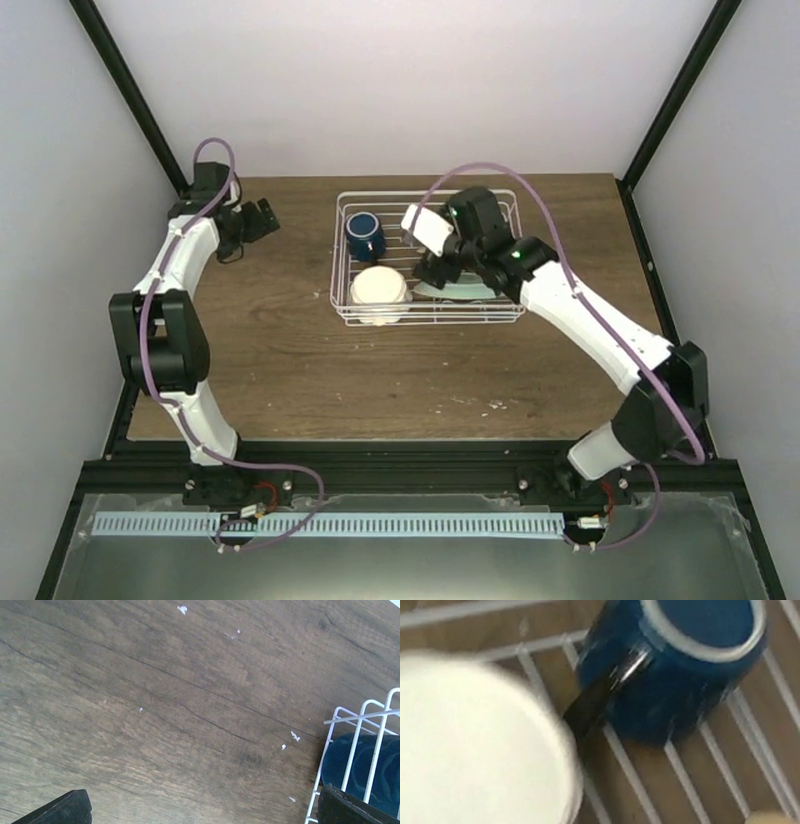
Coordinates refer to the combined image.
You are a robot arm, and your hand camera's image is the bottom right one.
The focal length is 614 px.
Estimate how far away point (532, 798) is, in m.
0.283
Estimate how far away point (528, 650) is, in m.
0.373
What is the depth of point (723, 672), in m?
0.309
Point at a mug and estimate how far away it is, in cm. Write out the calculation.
Location: (676, 638)
Opposite edges: (600, 612), (726, 694)
Size in pixels = sqrt((726 - 600)^2 + (694 - 612)^2) = 150 px
Real size ≈ 7.8 cm
Depth = focal length * real size / size in pixels = 614 * 7.8 / 150 = 31.9 cm
